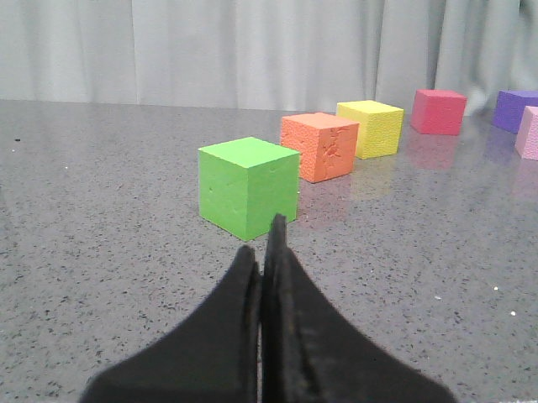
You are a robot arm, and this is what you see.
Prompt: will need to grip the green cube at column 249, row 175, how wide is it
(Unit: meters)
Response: Roughly 0.082 m.

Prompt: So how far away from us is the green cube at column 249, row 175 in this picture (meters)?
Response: Roughly 0.301 m.

